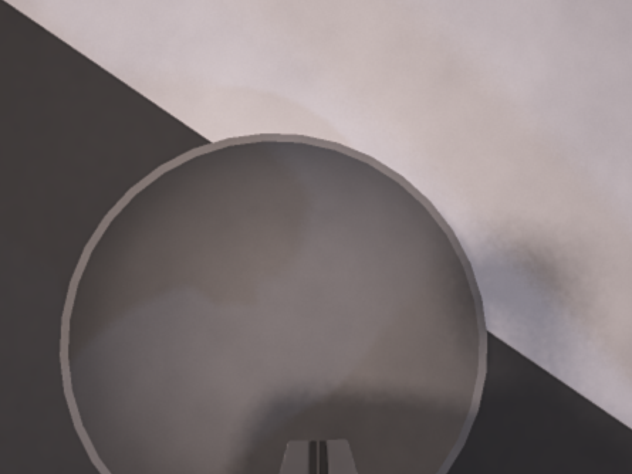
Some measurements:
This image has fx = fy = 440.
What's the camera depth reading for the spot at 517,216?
Roughly 21.1 cm from the viewpoint.

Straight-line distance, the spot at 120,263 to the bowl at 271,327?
The distance is about 7.2 cm.

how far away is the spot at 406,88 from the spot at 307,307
Straight line: 11.7 cm.

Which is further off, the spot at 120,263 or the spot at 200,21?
The farther one is the spot at 200,21.

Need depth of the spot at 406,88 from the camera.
That's 21.3 cm.

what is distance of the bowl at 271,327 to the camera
The depth is 20.8 cm.

